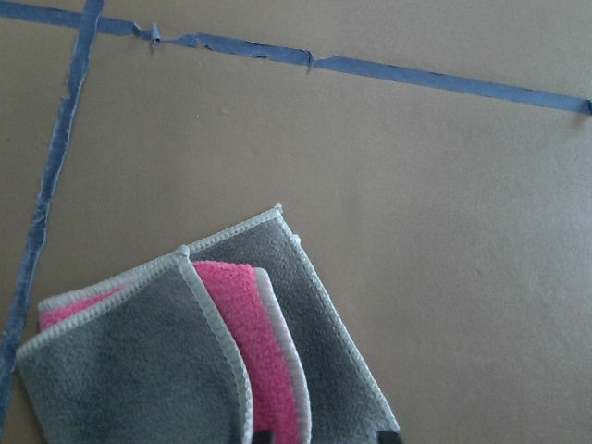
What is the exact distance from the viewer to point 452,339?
0.234 meters

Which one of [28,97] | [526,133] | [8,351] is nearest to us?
[8,351]

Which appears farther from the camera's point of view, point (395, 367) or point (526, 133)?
point (526, 133)

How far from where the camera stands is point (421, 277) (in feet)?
0.783

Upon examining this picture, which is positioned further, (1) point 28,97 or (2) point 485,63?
(2) point 485,63

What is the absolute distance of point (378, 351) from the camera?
0.227 metres

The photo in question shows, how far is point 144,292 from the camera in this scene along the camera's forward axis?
0.700 ft

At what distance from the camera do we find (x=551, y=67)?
0.278m

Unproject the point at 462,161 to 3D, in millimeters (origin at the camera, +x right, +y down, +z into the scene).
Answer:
(99, -38, 256)

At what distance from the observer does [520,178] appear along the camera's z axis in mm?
259

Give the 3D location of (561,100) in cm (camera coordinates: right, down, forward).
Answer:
(16.9, -7.9, 27.4)

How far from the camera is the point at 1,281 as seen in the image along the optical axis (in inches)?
8.20

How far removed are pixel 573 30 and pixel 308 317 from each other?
0.857ft

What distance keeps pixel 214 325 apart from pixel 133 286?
0.149 ft

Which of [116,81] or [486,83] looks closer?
[116,81]

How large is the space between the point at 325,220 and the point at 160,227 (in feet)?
0.289

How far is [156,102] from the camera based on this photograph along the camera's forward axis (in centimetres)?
23.9

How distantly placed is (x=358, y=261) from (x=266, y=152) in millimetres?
79

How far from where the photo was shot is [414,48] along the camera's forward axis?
0.267 metres

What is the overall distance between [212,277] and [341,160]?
0.322ft

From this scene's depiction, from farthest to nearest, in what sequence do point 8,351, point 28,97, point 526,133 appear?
point 526,133
point 28,97
point 8,351

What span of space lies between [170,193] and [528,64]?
0.780ft

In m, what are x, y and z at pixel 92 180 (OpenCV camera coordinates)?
(-0.107, -0.023, 0.226)
